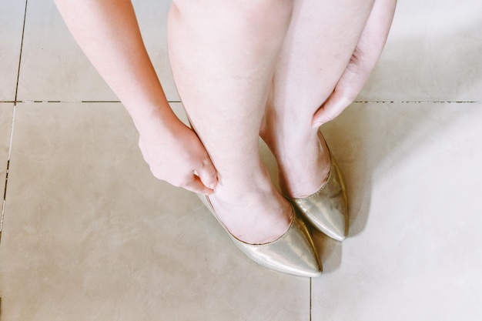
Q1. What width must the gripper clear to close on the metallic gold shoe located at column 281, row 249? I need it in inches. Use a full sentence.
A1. The metallic gold shoe located at column 281, row 249 measures 3.5 inches across.

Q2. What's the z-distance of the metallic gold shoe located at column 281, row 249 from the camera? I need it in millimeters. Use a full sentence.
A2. The range from the camera to the metallic gold shoe located at column 281, row 249 is 1097 millimeters.

